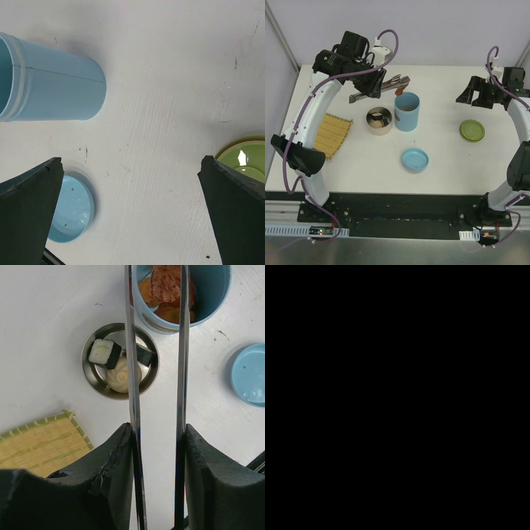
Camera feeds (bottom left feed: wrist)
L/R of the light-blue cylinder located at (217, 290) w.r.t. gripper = Right.
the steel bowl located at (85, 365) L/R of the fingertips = Left.
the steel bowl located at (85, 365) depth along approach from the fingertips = 20.5 cm.
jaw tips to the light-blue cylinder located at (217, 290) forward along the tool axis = 20.9 cm.
